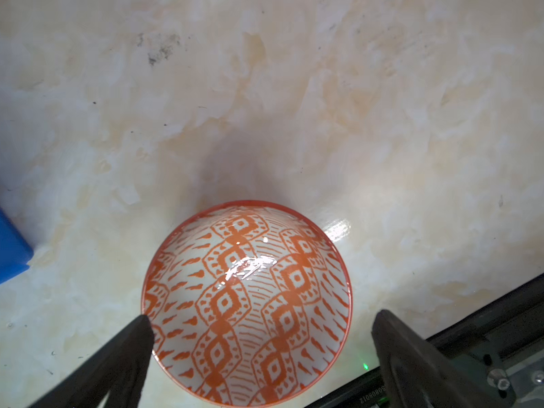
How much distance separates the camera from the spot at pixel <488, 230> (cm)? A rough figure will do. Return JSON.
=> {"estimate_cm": 19}
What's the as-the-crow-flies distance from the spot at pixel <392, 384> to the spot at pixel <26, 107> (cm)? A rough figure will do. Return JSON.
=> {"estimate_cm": 26}
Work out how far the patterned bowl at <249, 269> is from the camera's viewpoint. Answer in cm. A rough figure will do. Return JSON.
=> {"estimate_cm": 18}
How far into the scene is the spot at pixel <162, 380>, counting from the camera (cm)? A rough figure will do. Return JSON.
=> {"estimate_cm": 20}
